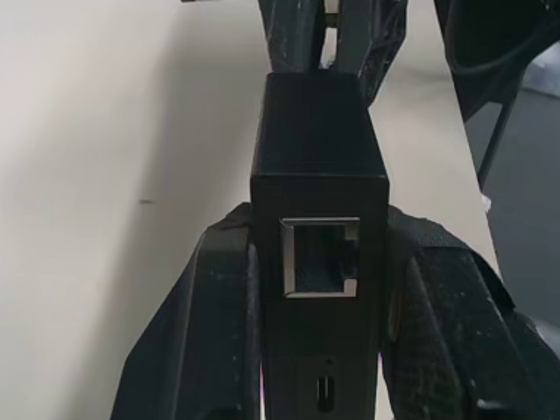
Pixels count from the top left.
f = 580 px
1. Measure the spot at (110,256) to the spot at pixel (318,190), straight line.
approximately 15.6 cm
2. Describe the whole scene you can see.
A black rectangular device with a square metal-rimmed port and a small slot below it is held between two dark gripper fingers. Behind it is a plain, pale surface with a soft shadow on the left. At the right, past the edge of that surface, are some dark objects and a grey area.
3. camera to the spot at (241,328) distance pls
approximately 6.6 cm
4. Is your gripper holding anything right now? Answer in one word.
Yes
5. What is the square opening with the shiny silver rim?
A metal-rimmed port, like an Ethernet jack
